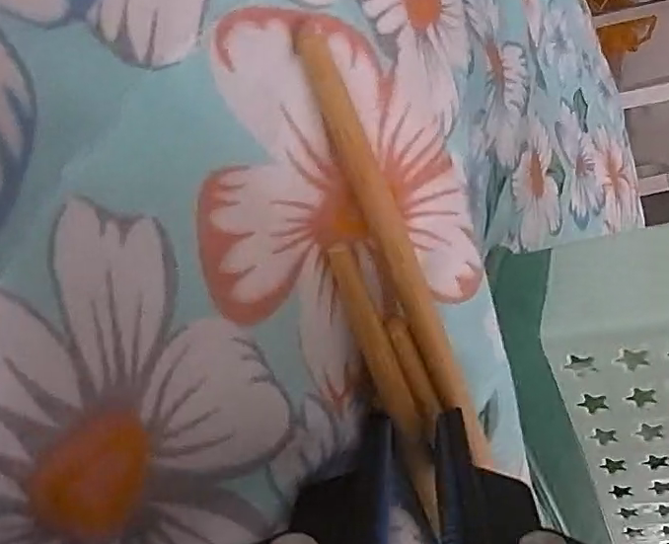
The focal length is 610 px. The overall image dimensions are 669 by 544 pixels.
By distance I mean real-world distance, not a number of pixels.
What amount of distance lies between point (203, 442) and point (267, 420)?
0.013 meters

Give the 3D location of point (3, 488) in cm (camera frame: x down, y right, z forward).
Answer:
(2.1, -3.4, 5.2)

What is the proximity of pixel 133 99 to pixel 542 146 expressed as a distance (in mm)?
206

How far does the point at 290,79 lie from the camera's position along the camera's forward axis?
8.8cm

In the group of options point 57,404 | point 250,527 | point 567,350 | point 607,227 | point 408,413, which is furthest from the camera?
point 607,227

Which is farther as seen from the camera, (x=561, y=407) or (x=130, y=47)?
(x=561, y=407)

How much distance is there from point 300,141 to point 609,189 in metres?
0.291

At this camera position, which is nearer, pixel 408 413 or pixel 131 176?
pixel 131 176

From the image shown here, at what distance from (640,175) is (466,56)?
2.153 meters

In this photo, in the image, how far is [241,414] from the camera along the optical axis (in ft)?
0.267

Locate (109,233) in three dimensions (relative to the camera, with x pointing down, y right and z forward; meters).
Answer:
(-0.005, -0.026, 0.067)

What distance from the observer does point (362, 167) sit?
0.098 metres

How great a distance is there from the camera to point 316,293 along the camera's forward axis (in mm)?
97

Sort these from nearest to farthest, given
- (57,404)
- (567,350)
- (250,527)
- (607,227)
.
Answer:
1. (57,404)
2. (250,527)
3. (567,350)
4. (607,227)

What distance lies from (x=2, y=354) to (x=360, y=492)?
5.7 cm

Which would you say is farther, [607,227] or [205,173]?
[607,227]

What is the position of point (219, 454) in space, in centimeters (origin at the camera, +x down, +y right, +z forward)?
(2.4, -1.6, 7.7)

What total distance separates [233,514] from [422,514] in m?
0.057

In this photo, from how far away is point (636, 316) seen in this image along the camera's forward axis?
0.153 m

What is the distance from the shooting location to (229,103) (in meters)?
0.085

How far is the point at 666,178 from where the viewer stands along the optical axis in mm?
1923

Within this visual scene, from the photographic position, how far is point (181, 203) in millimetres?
78

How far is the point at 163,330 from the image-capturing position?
7.2cm
